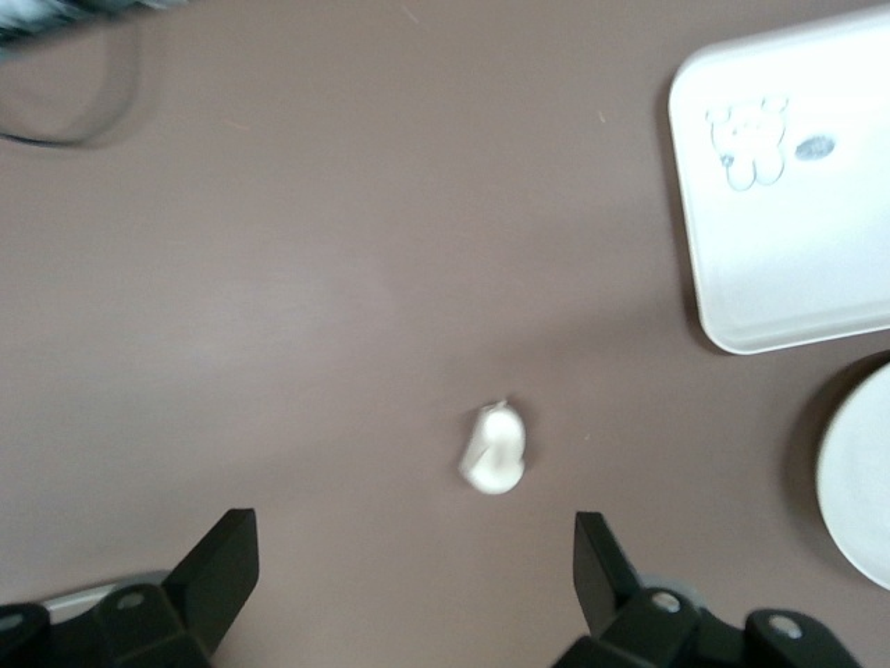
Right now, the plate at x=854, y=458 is 0.418 m from the gripper tips.
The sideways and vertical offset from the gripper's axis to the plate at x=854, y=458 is 0.328 m right and 0.053 m down.
